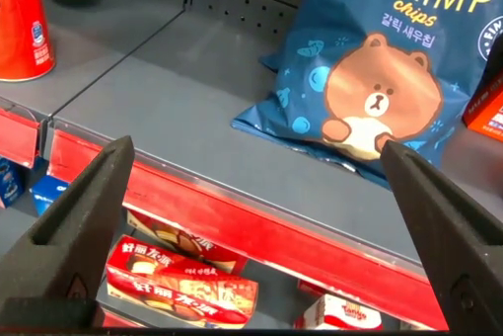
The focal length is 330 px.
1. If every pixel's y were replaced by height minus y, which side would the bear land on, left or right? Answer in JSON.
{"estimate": "right"}
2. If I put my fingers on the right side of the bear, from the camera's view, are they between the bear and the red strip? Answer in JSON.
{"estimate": "no"}
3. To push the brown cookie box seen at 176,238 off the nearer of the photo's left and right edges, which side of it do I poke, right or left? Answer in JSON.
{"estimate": "right"}
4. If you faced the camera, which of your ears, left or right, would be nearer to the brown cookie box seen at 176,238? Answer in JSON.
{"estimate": "right"}
